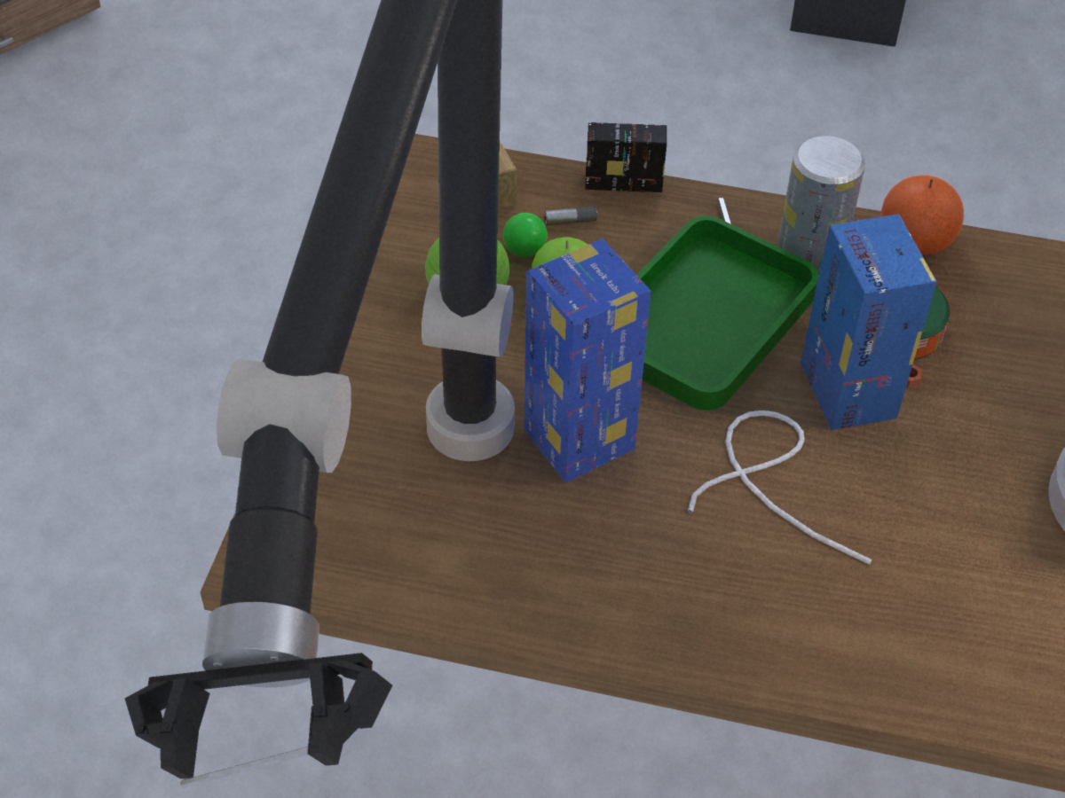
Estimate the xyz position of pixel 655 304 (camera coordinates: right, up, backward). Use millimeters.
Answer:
(116, 89, -1528)

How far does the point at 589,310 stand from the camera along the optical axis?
125.0 cm

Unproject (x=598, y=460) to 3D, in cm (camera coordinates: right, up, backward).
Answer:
(5.7, -5.3, -139.7)

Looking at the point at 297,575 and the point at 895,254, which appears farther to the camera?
the point at 895,254

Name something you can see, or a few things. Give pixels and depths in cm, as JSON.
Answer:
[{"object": "can", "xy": [819, 194], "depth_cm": 148.2}, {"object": "ball", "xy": [524, 235], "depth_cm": 153.8}]

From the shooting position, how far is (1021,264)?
1573 millimetres

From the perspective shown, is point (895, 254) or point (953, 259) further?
point (953, 259)

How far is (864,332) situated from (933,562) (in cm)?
20.0

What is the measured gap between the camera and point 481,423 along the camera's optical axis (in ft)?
4.559

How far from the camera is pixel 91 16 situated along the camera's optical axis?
300.7cm

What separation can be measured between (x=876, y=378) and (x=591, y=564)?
0.971ft

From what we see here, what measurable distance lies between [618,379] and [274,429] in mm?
459

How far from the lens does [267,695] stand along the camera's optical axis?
6.846 ft

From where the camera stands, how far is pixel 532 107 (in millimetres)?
2854

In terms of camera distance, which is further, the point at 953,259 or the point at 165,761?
the point at 953,259

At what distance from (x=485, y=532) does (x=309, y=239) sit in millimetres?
459

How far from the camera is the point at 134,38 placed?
296.6 centimetres

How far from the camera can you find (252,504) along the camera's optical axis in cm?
90.2
